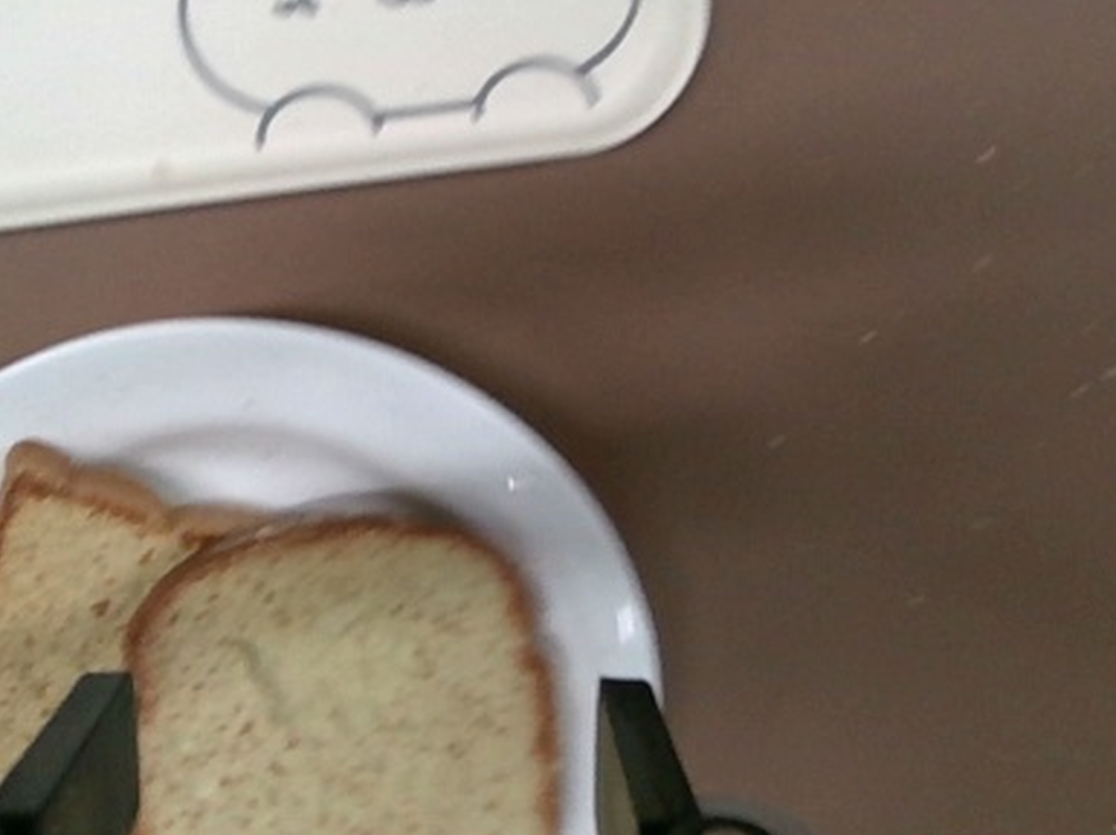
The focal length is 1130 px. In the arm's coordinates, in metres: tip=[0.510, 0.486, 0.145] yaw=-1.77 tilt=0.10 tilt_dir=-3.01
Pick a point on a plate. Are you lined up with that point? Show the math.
Plate: at (271, 413)
Spot straight below the gripper: (383, 455)
Error right in the image ~ -0.029 m
Error up in the image ~ 0.012 m
Image right, in the arm's axes = (cos(yaw), sin(yaw)) = (cos(-1.77), sin(-1.77)) = (-0.198, -0.980)
Image up, in the arm's axes = (-sin(yaw), cos(yaw)) = (0.980, -0.198)
Move = error right * image right + error up * image up = -0.029 * (-0.198, -0.980) + 0.012 * (0.980, -0.198) = (0.018, 0.026) m
Target = tip + move = (0.510, 0.486) + (0.018, 0.026) = (0.528, 0.512) m
Distance to move = sqrt(0.018**2 + 0.026**2) = 0.032 m
Lined up (within 0.02 m)? 0.032 >= 0.02, so no
